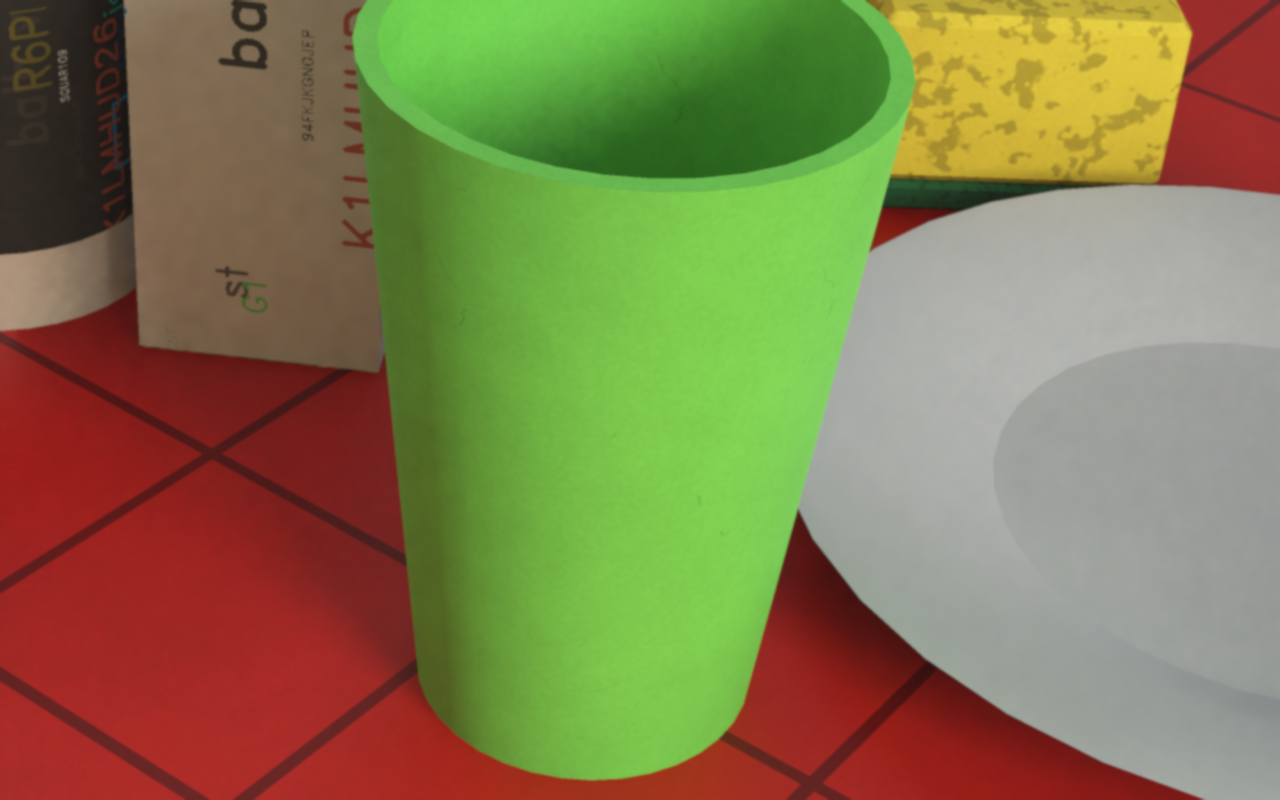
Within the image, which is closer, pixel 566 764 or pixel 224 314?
pixel 566 764

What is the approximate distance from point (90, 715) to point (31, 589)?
0.029 meters

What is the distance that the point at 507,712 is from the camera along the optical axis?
0.344 m

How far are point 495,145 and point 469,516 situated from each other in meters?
0.054

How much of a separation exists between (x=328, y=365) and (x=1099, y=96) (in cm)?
15.3

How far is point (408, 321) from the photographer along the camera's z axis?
313 mm

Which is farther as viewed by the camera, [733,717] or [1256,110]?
[1256,110]

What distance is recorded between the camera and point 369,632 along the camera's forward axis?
371mm

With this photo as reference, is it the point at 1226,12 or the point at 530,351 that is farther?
the point at 1226,12

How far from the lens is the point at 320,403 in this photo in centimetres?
41.6

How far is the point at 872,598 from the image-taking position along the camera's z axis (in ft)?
1.194

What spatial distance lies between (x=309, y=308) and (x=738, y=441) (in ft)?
0.410

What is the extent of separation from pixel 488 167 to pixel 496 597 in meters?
0.068

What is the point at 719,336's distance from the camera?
0.983ft

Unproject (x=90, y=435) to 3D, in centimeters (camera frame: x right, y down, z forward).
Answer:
(-8.8, 0.6, 40.5)

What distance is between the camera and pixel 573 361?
300mm

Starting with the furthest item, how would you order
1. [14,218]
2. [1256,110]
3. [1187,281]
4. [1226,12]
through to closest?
[1226,12] → [1256,110] → [1187,281] → [14,218]

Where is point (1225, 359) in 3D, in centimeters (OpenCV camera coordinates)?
(10.2, -0.7, 44.1)

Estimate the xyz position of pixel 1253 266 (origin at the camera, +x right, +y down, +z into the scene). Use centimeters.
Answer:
(11.0, -2.4, 45.4)

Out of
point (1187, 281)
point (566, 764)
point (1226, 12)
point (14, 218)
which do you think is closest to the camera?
point (566, 764)

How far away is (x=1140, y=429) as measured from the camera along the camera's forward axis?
42.1cm

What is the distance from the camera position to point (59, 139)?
1.346 feet
